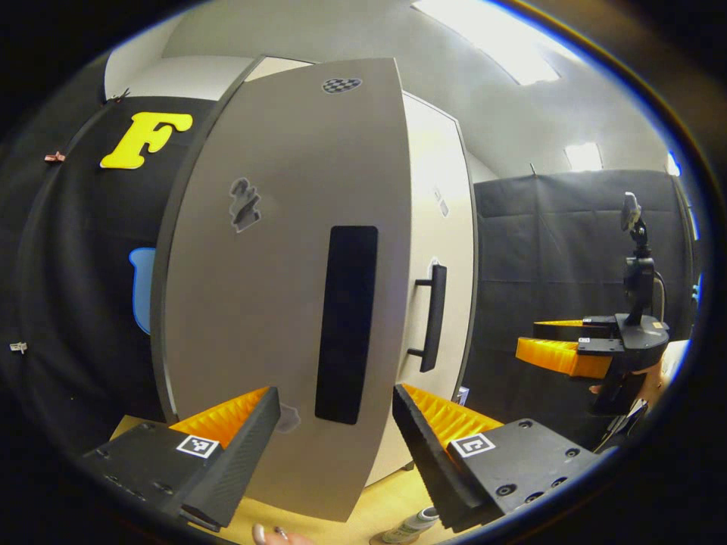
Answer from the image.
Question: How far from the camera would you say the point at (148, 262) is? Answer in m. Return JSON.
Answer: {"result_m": 0.505}

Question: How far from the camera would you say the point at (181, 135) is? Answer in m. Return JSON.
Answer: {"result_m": 0.543}

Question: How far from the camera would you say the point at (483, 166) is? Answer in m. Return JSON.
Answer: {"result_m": 2.205}

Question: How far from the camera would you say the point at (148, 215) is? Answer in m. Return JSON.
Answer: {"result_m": 0.500}

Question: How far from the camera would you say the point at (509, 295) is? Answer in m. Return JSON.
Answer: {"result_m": 1.181}

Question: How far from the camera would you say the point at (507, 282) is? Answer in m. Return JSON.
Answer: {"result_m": 1.196}

